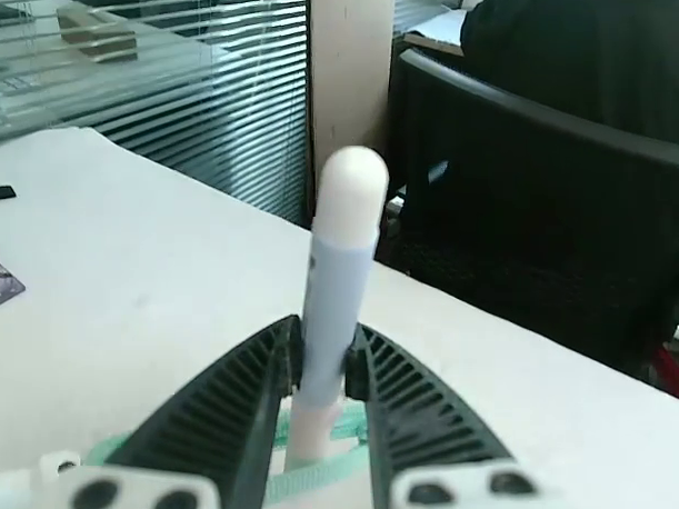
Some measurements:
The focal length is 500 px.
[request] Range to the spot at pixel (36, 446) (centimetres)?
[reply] 34.4
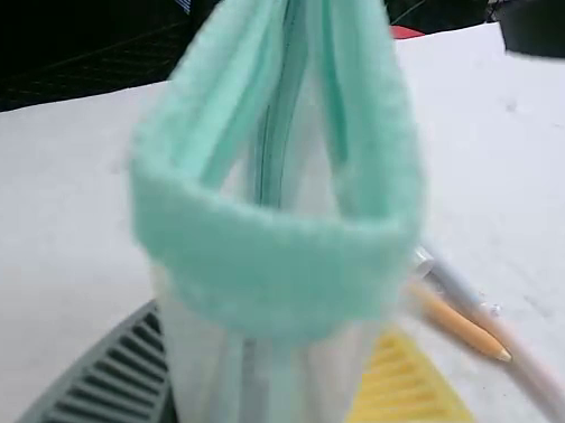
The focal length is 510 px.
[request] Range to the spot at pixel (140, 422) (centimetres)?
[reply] 8.3
